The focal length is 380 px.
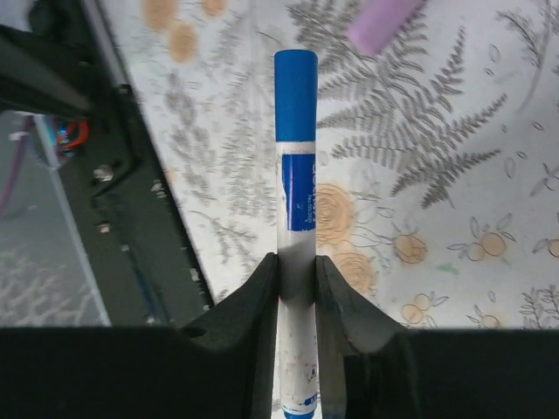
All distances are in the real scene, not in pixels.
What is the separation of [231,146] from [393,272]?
0.144m

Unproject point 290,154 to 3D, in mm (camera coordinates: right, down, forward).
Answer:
(4, -19, 133)

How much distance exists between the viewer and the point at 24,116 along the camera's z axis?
404mm

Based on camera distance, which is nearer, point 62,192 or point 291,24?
point 291,24

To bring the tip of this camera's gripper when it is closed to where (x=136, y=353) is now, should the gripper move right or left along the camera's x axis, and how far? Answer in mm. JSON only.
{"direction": "left", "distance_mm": 20}

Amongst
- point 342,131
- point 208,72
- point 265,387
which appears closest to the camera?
point 265,387

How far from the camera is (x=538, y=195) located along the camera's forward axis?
0.183 metres

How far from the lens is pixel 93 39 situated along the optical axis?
33.4cm

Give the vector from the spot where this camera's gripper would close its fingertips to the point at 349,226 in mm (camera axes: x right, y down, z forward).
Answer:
(37, -9, 86)

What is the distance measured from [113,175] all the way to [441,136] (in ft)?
0.875

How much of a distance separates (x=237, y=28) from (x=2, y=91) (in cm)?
19.8

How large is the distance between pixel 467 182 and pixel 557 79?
6.3cm

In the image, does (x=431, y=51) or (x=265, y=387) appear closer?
(x=265, y=387)

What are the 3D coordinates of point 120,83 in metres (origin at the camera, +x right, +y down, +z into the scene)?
(-0.136, -0.108, 0.331)

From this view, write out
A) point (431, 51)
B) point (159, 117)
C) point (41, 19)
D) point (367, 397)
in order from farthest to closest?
1. point (41, 19)
2. point (159, 117)
3. point (431, 51)
4. point (367, 397)

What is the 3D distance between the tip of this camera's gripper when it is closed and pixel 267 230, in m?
0.118

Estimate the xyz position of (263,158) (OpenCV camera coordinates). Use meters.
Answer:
(-0.011, -0.035, 0.264)

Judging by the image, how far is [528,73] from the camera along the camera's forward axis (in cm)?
18.1

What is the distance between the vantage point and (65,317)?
39.3 centimetres

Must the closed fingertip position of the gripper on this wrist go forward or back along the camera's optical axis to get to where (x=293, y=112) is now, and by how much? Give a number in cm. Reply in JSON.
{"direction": "back", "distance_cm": 1.8}

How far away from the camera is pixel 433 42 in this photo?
0.666 ft

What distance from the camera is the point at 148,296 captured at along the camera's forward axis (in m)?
0.329

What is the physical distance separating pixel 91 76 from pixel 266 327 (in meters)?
0.330

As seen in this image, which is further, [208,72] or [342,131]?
[208,72]

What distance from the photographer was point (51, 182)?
38.8cm

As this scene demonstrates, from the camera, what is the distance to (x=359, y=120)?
0.746 feet

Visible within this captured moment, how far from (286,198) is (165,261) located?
0.690 ft
